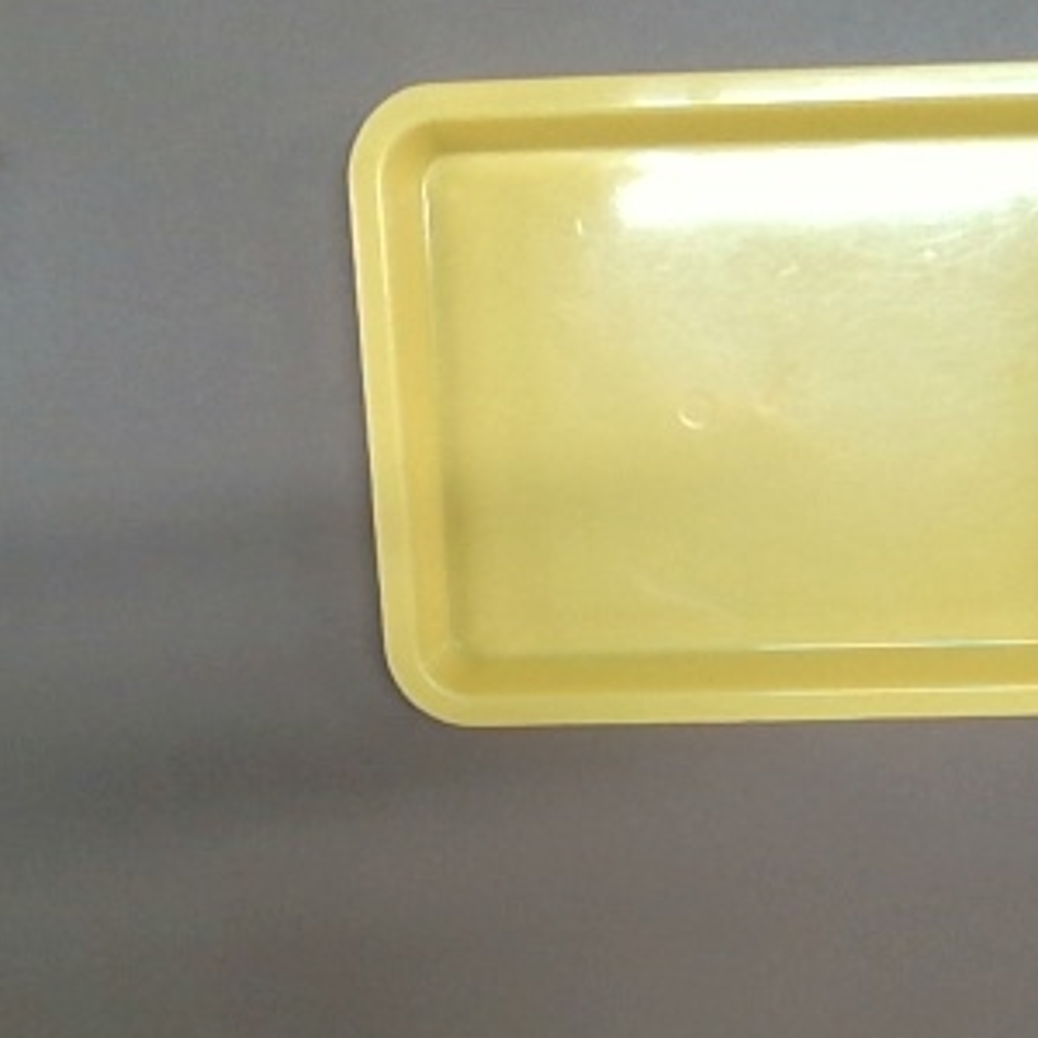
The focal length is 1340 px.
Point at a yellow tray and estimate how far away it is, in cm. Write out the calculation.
Position in the image: (780, 375)
Endpoints: (768, 75), (788, 719)
Span in pixels = sqrt((788 - 768)^2 + (719 - 75)^2) = 644 px
Real span ≈ 26.2 cm
Distance = focal length * real span / span in pixels = 1340 * 26.2 / 644 = 54.5 cm
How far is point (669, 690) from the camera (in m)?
0.581
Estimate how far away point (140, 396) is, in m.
0.582
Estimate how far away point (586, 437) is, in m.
0.580
